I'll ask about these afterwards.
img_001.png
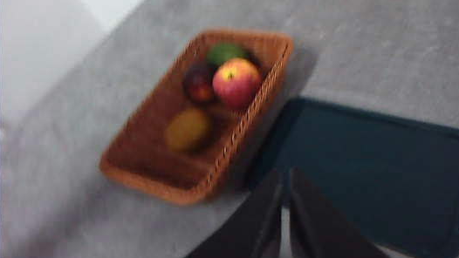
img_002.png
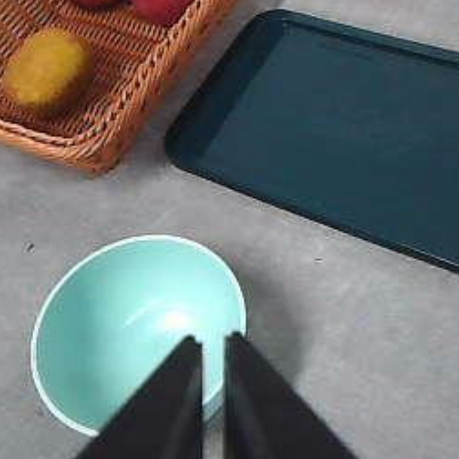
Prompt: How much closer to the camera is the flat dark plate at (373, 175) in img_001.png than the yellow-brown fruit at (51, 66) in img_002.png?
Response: 13.6 centimetres

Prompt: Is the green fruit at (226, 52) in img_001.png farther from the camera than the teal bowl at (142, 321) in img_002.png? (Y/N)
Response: Y

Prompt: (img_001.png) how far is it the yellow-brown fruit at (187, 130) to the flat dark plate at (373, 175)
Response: 26.2 centimetres

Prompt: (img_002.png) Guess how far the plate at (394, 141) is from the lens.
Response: 54.6 centimetres

